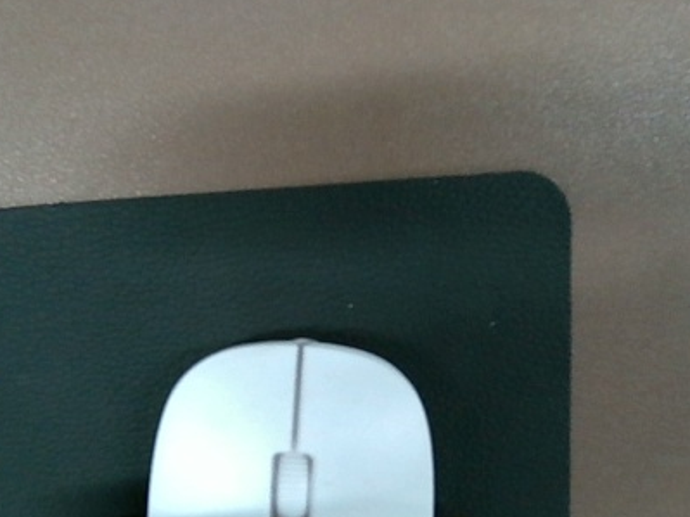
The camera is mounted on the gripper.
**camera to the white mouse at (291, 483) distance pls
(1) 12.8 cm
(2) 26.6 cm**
(1)

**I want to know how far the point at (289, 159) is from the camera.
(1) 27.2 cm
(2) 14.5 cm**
(2)

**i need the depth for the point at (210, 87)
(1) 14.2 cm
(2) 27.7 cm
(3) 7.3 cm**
(1)

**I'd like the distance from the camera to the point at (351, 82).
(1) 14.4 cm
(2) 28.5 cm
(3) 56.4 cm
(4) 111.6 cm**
(1)

